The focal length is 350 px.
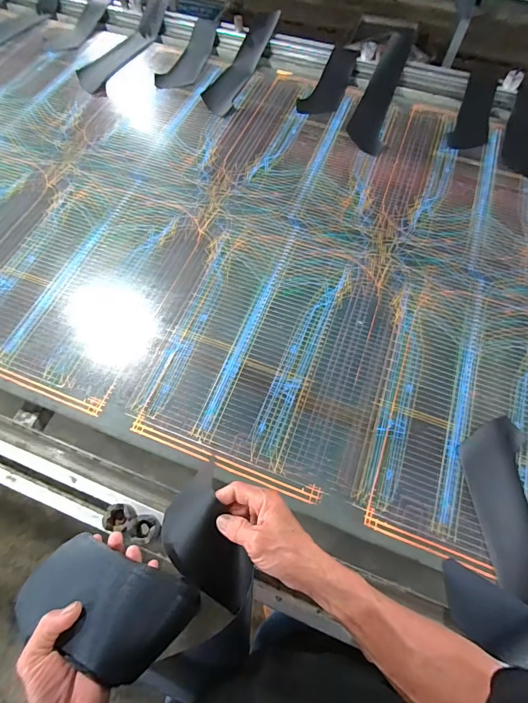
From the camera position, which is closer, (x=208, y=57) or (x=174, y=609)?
(x=174, y=609)

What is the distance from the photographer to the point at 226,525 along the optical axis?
376 mm

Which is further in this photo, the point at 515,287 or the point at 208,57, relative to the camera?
the point at 208,57

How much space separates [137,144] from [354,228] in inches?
21.36

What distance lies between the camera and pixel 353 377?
0.59m

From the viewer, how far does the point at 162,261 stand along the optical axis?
2.246ft

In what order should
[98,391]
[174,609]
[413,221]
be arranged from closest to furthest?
1. [174,609]
2. [98,391]
3. [413,221]

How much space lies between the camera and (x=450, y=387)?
0.59 m

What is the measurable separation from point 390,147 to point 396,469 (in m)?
0.74

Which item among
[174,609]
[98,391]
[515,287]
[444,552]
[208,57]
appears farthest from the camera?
[208,57]

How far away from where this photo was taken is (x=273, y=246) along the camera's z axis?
0.70m

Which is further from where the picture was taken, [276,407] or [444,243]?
[444,243]

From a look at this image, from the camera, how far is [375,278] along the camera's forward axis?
2.217ft

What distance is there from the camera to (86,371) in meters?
0.59

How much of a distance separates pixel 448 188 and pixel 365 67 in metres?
0.43

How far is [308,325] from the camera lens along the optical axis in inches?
25.07

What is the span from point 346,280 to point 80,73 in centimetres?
89.0

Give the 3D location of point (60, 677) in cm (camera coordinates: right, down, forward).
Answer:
(-18.2, 29.1, 30.9)

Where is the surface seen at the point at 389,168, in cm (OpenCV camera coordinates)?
(29.0, -42.2, 79.8)

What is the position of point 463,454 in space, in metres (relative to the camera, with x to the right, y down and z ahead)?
(0.309, 0.160, 0.537)

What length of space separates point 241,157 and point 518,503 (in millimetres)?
851

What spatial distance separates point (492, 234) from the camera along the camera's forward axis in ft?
2.36

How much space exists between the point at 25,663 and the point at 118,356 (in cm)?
40.1
